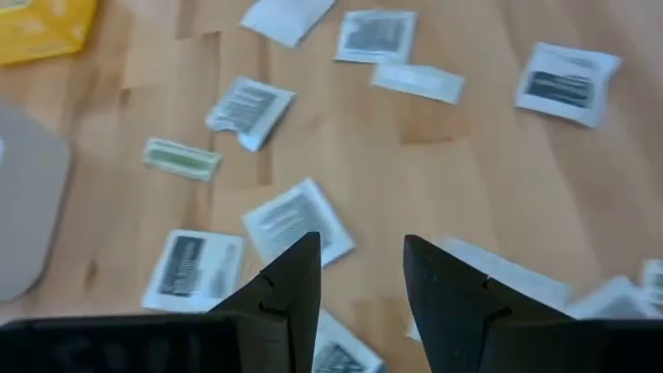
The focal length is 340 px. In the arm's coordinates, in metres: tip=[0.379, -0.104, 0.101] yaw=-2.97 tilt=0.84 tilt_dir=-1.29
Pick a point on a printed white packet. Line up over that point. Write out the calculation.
Printed white packet: pixel (295, 220)
Where the gripper would land: (373, 296)
Offset right in the image ≈ -0.046 m
Offset up in the image ≈ 0.046 m
Image right, in the arm's axes = (cos(yaw), sin(yaw)) = (cos(-2.97), sin(-2.97)) = (-0.985, -0.171)
Image up, in the arm's axes = (-sin(yaw), cos(yaw)) = (0.171, -0.985)
Move = offset right × image right + offset up × image up = -0.046 × (-0.985, -0.171) + 0.046 × (0.171, -0.985) = (0.053, -0.037) m
New position = tip + move = (0.379, -0.104) + (0.053, -0.037) = (0.432, -0.141) m
Length of the move = √(0.053² + (-0.037)²) = 0.065 m
Already lined up (within 0.02 m)? 0.065 ≥ 0.02, so no
